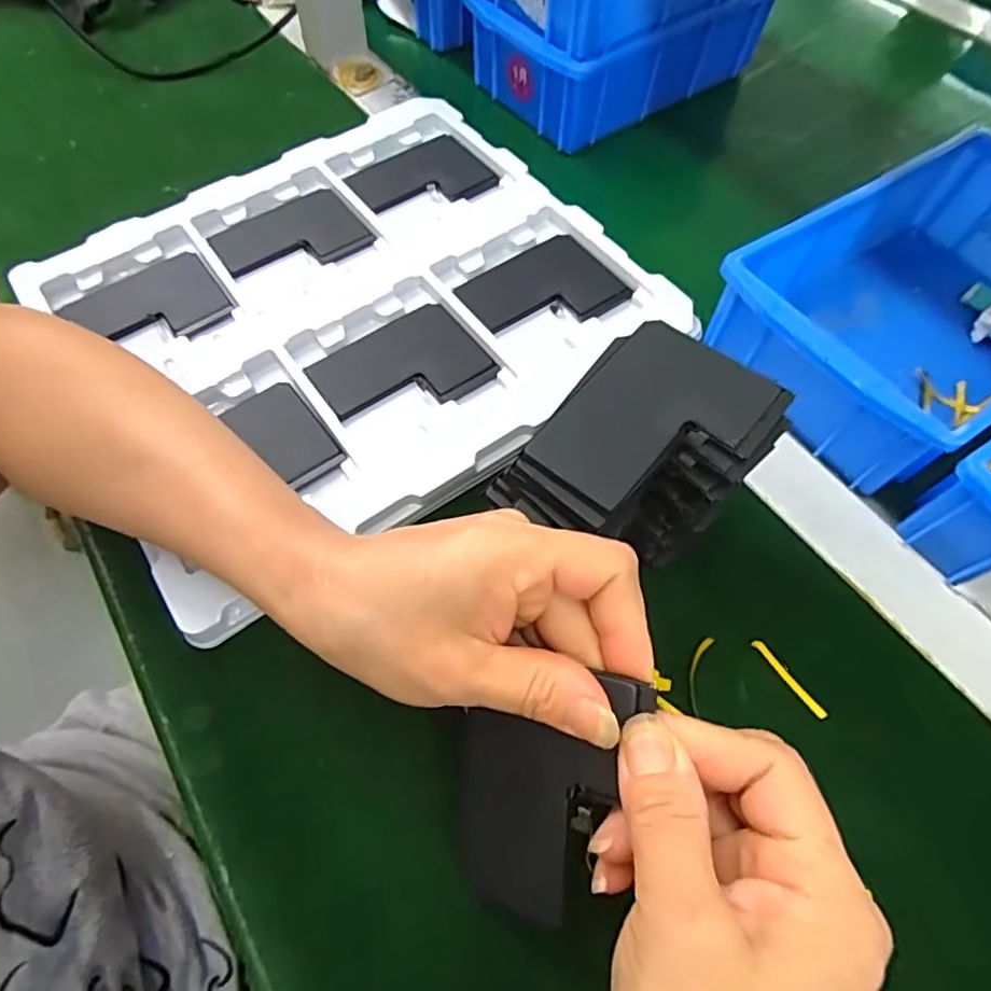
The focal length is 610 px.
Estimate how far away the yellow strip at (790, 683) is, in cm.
26.6
